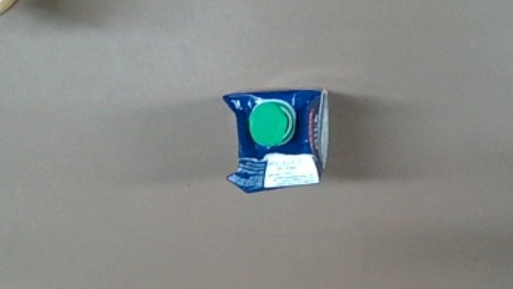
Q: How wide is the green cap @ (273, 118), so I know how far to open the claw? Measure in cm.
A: 3.2
